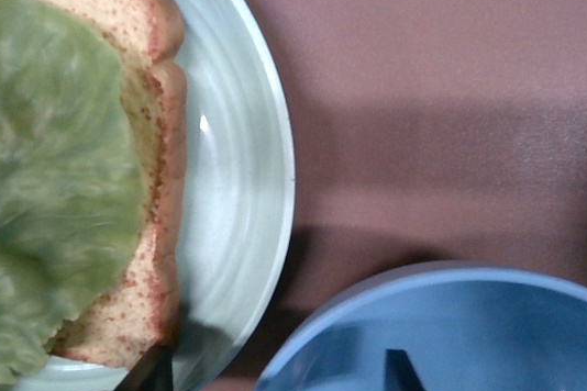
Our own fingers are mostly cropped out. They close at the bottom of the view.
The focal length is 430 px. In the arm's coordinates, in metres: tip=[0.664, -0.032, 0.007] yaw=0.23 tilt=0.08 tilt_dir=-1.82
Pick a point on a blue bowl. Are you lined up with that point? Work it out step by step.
Blue bowl: pixel (518, 344)
Where the gripper would land: (279, 377)
Offset right in the picture ≈ 0.090 m
Offset up in the picture ≈ 0.014 m
Picture right, in the arm's axes = (cos(yaw), sin(yaw)) = (cos(0.23), sin(0.23)) = (0.974, 0.228)
Picture up, in the arm's axes = (-sin(yaw), cos(yaw)) = (-0.228, 0.974)
Move = offset right × picture right + offset up × picture up = 0.090 × (0.974, 0.228) + 0.014 × (-0.228, 0.974) = (0.084, 0.034) m
New position = tip + move = (0.664, -0.032) + (0.084, 0.034) = (0.748, 0.002) m
Length of the move = √(0.084² + 0.034²) = 0.091 m
Lined up (within 0.02 m)? 0.091 ≥ 0.02, so no
